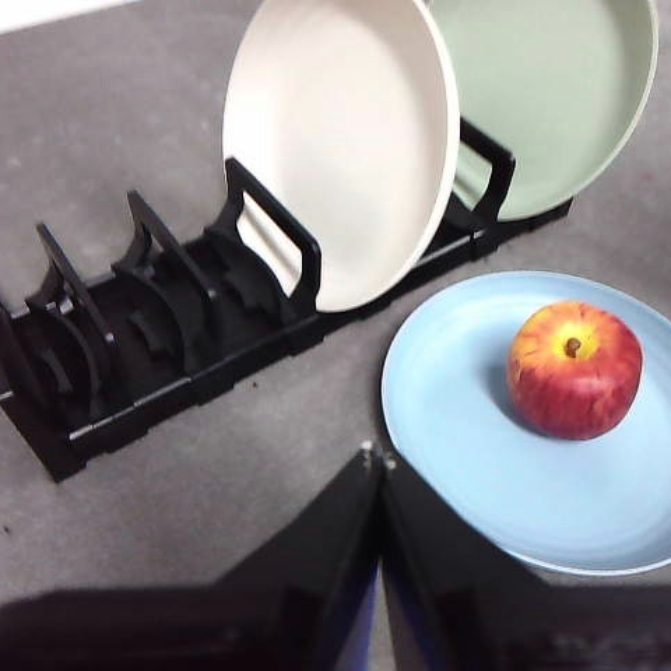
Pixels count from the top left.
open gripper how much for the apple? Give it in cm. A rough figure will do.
Roughly 7 centimeters.

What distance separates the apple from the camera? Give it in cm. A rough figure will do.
Roughly 34 centimeters.

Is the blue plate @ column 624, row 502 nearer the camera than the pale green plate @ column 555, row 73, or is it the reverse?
The blue plate.

